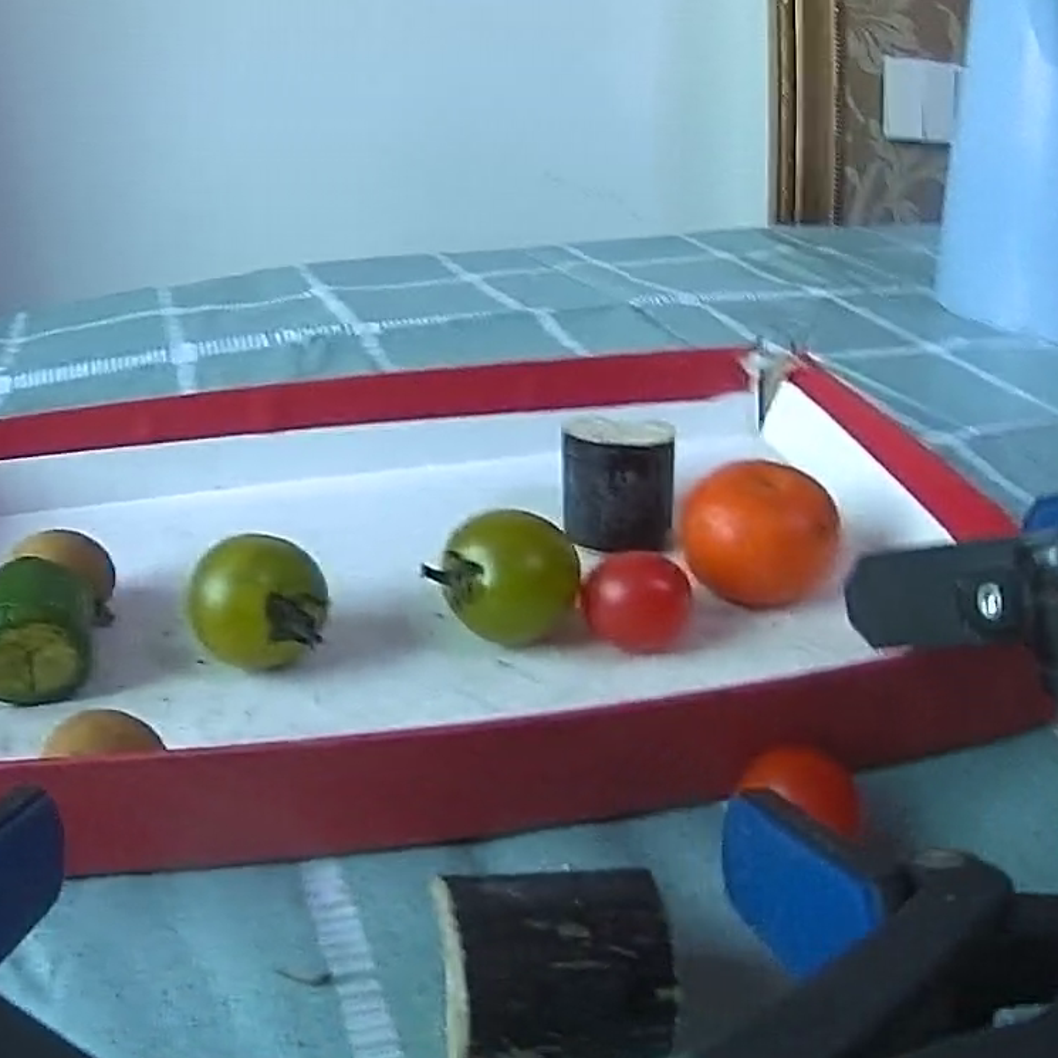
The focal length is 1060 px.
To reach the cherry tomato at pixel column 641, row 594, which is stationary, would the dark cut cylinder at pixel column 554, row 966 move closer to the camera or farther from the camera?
farther
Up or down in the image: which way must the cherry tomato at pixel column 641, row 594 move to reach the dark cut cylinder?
down
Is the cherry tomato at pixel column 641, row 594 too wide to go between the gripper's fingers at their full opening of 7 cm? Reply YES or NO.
NO
